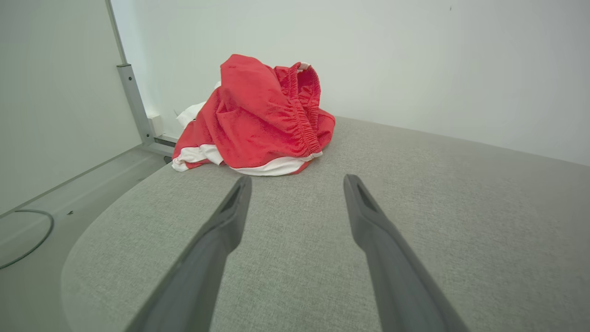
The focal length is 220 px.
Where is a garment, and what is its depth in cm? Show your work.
Position in the image: (261, 129)
Endpoints: (198, 112), (334, 120)
Span in pixels = √((334 - 198)² + (120 - 112)²) = 136 px
Physical span ≈ 20.9 cm
Distance from the camera = focal length × physical span / span in pixels = 220 × 20.9 / 136 = 33.8 cm
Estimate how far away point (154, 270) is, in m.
0.211
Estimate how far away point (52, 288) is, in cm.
50.9
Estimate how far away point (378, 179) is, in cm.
30.1
